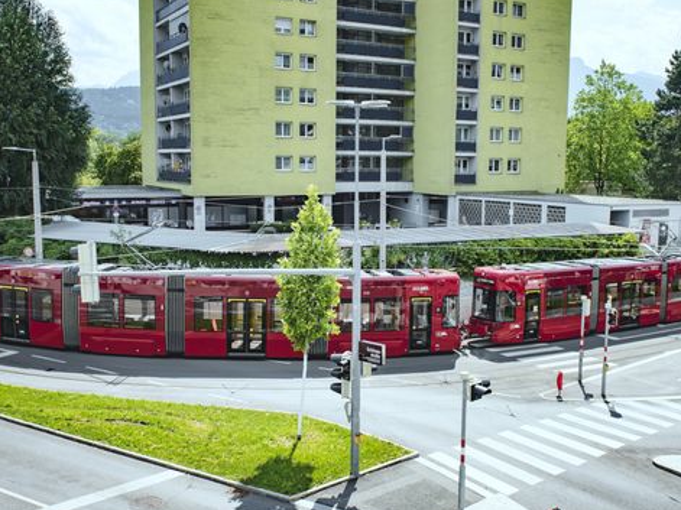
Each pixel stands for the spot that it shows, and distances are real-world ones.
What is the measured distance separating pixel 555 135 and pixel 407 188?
13585 mm

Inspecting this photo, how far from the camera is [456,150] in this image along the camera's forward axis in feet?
190

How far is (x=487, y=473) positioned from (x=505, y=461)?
0.95 metres

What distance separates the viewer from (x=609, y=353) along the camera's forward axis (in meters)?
30.4

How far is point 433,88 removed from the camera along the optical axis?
59.5 metres

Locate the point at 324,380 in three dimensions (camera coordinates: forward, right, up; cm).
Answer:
(2597, -57, -454)

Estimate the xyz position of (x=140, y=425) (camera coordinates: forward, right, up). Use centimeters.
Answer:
(2048, -564, -483)

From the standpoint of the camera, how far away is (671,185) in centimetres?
6287

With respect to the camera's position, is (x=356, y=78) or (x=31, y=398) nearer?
(x=31, y=398)

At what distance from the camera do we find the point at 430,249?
4108 centimetres

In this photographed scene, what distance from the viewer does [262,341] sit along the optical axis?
2862 centimetres

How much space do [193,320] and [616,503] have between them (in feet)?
58.1

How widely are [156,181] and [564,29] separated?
1439 inches

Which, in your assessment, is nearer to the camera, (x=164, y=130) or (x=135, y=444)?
(x=135, y=444)

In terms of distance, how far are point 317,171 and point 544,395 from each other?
34.8 metres

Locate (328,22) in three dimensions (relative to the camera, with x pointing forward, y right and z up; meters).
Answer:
(54.55, -0.86, 17.56)

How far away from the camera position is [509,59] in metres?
58.6

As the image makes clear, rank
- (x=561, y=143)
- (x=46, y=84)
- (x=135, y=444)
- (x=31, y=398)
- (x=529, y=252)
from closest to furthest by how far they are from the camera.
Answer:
(x=135, y=444) < (x=31, y=398) < (x=529, y=252) < (x=46, y=84) < (x=561, y=143)

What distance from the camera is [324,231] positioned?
851 inches

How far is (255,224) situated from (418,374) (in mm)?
29343

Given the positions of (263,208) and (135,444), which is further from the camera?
(263,208)

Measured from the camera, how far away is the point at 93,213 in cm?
5862

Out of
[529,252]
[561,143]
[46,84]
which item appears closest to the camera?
[529,252]
